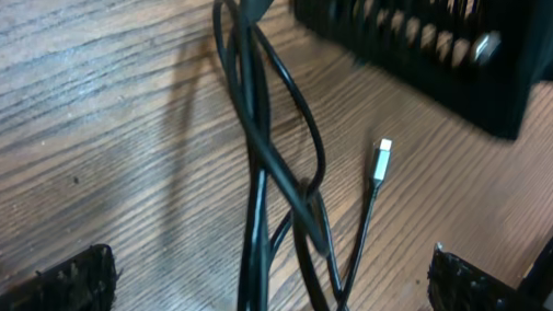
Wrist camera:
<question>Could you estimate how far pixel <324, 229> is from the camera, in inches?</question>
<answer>Somewhere near 9 inches.</answer>
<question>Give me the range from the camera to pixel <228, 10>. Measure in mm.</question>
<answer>Estimated at 195 millimeters.</answer>
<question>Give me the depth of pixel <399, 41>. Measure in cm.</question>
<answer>The camera is 11 centimeters from pixel <399, 41>.</answer>
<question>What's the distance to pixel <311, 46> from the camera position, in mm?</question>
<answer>The depth is 228 millimeters.</answer>
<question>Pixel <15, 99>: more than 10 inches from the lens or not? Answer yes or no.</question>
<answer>no</answer>
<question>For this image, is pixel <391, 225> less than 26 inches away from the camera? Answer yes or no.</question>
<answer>yes</answer>
